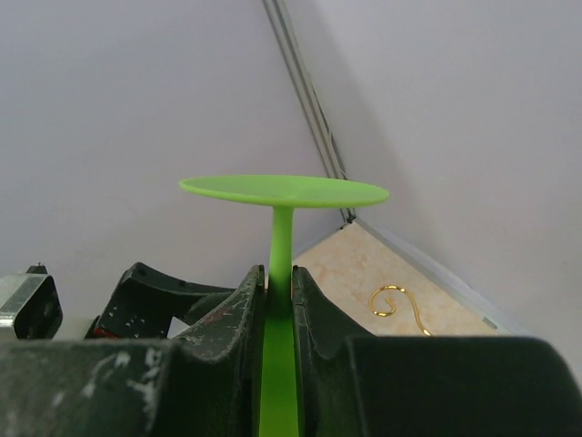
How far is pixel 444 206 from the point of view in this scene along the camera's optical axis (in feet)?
1.96

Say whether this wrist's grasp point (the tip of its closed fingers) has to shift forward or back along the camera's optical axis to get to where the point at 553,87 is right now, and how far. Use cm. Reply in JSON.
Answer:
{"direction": "forward", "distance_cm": 17.9}

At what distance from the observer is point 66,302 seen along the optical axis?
31.27 inches

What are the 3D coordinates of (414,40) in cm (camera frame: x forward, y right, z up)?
(45.0, 15.7, 23.0)

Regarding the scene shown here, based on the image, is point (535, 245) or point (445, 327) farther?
point (445, 327)

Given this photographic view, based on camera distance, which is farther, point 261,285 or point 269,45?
point 269,45

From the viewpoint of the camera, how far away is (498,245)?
52.4 centimetres

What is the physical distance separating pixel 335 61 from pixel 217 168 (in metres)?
0.34

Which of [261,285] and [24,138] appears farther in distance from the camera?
[24,138]

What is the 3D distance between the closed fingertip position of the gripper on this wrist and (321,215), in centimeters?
82.5

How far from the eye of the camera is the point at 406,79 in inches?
19.83

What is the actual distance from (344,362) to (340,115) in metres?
0.75

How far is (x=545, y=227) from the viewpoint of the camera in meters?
0.43

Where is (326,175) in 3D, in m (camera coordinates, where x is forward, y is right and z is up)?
(0.921, 0.093, 0.119)

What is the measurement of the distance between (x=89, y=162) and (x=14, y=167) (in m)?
0.12

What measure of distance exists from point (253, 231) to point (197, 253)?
5.78 inches

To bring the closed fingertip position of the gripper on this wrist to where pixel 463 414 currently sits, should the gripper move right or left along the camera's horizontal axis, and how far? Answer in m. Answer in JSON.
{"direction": "right", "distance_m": 0.018}

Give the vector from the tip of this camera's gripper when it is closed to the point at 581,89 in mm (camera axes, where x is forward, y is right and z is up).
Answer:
(159, 258, 135)

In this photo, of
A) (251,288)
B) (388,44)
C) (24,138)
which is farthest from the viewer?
(24,138)

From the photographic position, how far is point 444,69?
43.3 cm

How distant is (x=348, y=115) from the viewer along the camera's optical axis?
2.342 feet

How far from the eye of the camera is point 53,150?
2.134ft

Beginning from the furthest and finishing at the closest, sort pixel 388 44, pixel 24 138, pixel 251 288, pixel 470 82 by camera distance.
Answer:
pixel 24 138
pixel 388 44
pixel 470 82
pixel 251 288

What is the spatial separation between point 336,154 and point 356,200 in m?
0.77

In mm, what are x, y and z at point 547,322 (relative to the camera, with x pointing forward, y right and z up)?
(518, 378, -149)

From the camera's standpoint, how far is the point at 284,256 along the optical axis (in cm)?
12.5

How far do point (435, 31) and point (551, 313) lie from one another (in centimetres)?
41.5
